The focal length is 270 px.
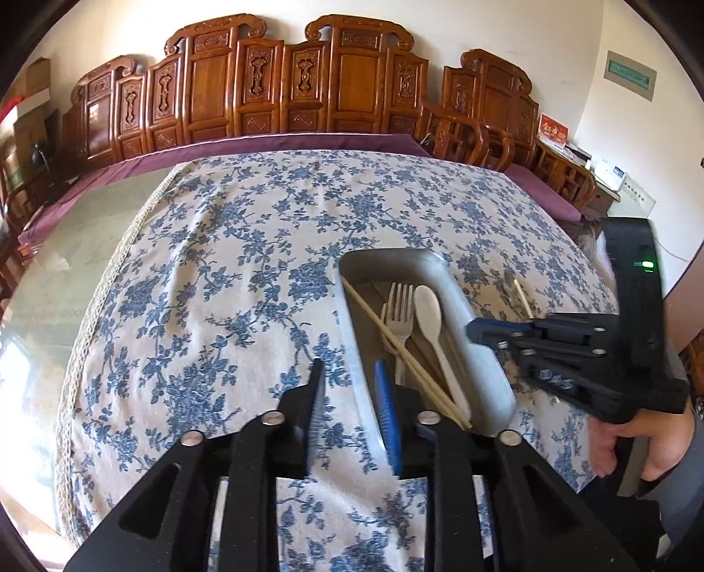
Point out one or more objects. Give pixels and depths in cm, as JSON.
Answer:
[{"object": "pale chopstick", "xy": [374, 317], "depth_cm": 25.4}, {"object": "white spoon", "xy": [429, 310], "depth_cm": 28.9}, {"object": "grey metal tray", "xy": [445, 269], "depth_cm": 28.8}, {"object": "metal spoon", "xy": [509, 286], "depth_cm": 36.1}]

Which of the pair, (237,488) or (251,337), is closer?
(237,488)

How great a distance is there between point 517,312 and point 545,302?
82 mm

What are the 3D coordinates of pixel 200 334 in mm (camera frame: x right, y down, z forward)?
(-160, 37, 254)

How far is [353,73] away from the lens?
945mm

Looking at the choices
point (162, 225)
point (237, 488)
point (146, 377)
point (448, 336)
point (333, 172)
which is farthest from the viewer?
point (333, 172)

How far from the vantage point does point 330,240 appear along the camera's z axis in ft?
1.233

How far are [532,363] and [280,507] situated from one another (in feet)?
0.683

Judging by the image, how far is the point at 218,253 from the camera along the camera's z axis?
33.7cm

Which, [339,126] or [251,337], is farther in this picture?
[339,126]

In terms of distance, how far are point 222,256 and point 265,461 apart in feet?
1.072

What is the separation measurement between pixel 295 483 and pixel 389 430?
15.3 cm

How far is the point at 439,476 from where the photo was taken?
2.24 inches

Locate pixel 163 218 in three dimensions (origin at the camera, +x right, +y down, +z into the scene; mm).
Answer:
(-335, -144, 381)

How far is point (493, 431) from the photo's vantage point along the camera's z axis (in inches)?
8.07

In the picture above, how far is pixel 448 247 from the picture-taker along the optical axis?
1.308 feet

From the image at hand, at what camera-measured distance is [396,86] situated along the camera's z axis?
100.4 centimetres

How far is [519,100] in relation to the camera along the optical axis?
1.052 meters
